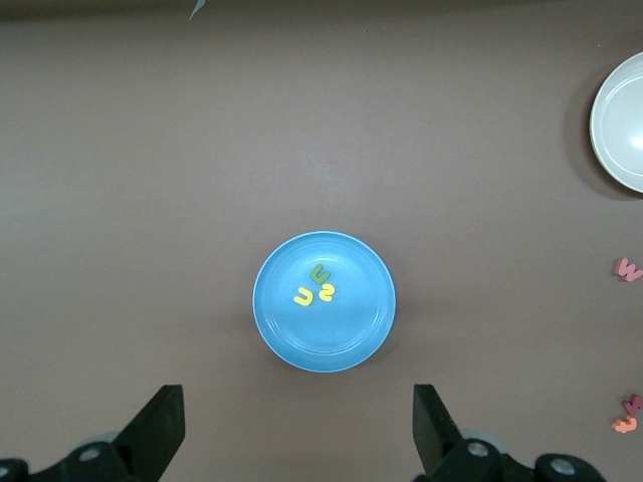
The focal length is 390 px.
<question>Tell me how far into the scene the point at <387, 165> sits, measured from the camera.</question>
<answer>55.4 cm</answer>
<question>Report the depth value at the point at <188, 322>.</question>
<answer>56.8 cm</answer>
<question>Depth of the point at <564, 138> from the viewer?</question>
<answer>54.9 cm</answer>
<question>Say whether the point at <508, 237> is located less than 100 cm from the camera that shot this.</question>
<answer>yes</answer>
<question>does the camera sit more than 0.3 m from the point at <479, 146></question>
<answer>yes</answer>
